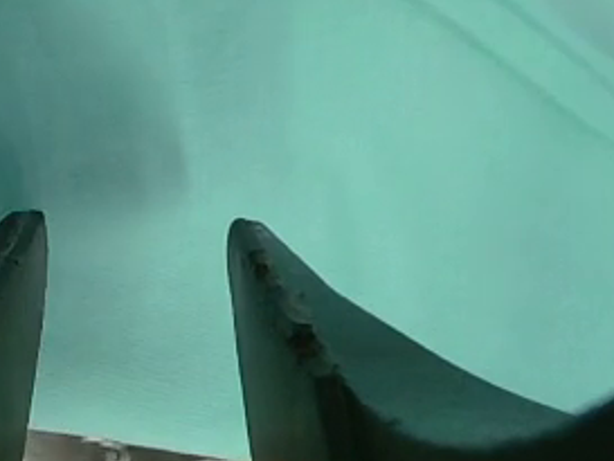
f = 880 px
please estimate depth for pixel 437,255
(in meters)
Close to 0.225 meters.
Given 0.3 meters, is pixel 138,217 nearer the camera than that?
Yes.
Need the farther of pixel 471,95 and pixel 262,275 from the camera.
My answer is pixel 471,95.
Along the viewing direction, how far away is pixel 239,257, in meters?
I'd estimate 0.144 meters.
Pick the nearer of pixel 363,444 and pixel 208,421.
That's pixel 363,444.
